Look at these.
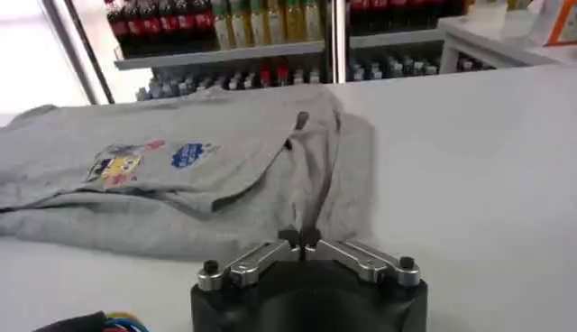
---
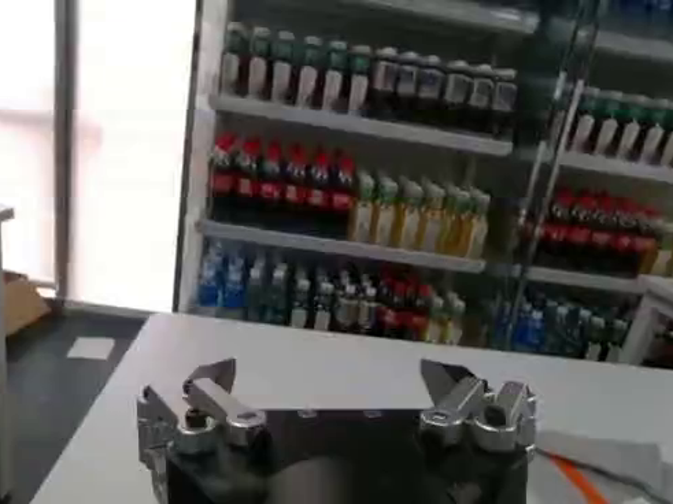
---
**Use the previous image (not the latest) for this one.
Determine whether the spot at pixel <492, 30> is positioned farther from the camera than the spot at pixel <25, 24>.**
No

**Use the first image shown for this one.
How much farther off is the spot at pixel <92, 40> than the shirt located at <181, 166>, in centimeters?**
By about 148.4 centimetres.

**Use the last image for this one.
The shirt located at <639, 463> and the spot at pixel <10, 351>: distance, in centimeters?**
They're about 194.9 centimetres apart.

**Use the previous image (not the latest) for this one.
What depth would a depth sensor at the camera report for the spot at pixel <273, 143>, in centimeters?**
Looks like 33.4 centimetres.

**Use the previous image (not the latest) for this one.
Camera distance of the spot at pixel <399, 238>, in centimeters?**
Around 21.9 centimetres.

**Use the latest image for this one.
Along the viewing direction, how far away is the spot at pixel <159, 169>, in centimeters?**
182.9 centimetres or so.

